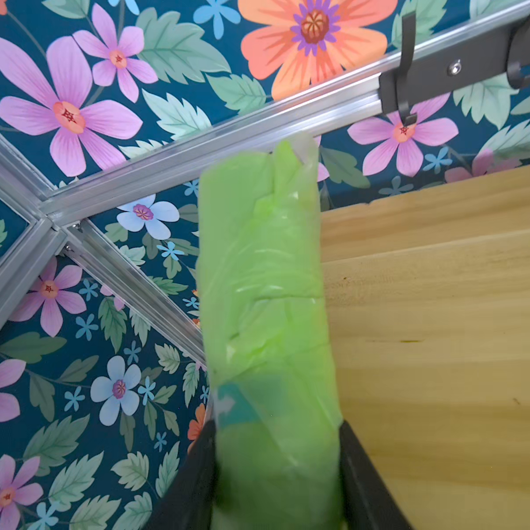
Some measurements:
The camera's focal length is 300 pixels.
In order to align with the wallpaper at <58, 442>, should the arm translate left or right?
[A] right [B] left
B
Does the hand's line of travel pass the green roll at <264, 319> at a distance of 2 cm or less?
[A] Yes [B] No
B
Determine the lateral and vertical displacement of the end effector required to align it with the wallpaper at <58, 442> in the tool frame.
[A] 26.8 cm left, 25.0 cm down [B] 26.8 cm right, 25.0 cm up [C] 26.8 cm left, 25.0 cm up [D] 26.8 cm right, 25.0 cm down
A
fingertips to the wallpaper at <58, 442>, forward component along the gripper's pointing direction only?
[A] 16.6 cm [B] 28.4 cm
A
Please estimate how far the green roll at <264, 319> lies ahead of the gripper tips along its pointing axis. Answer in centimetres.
0.6 cm.
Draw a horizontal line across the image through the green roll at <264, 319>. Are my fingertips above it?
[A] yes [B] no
B
